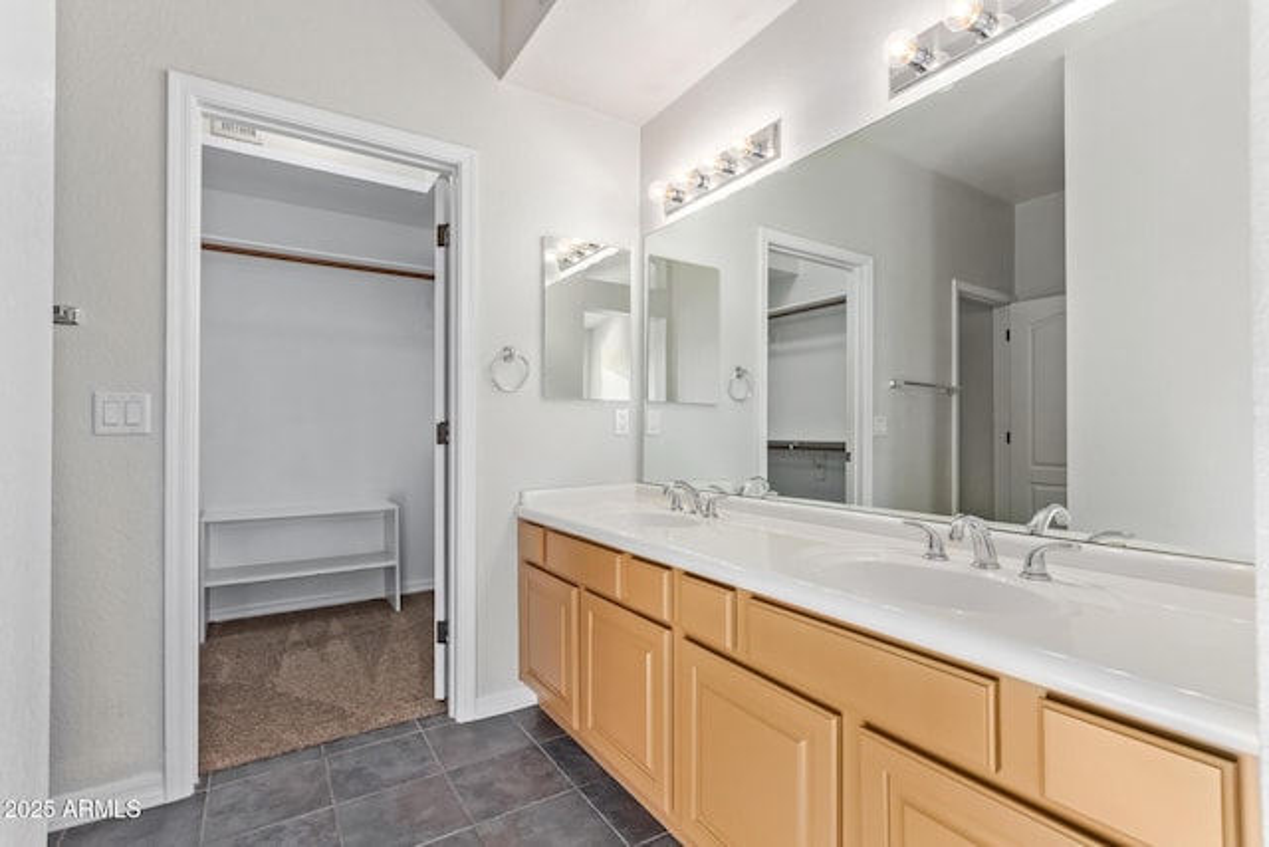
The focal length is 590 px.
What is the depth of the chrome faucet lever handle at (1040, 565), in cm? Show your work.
Edges: (1019, 575), (1078, 544)
Physical size ≈ 12.7 cm
Size in the image = √((1078 − 1019)² + (575 − 544)²) = 67 px
Depth = focal length × physical size / size in the image = 590 × 12.7 / 67 = 111.8 cm
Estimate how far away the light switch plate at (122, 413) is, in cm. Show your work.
Edges: (92, 413), (152, 413)
Physical size ≈ 16.7 cm
Size in the image = 152 − 92 = 60 px
Depth = focal length × physical size / size in the image = 590 × 16.7 / 60 = 164.2 cm
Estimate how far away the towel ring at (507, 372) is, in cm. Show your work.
Edges: (523, 353), (495, 388)
Physical size ≈ 17.2 cm
Size in the image = √((523 − 495)² + (388 − 353)²) = 45 px
Depth = focal length × physical size / size in the image = 590 × 17.2 / 45 = 225.5 cm
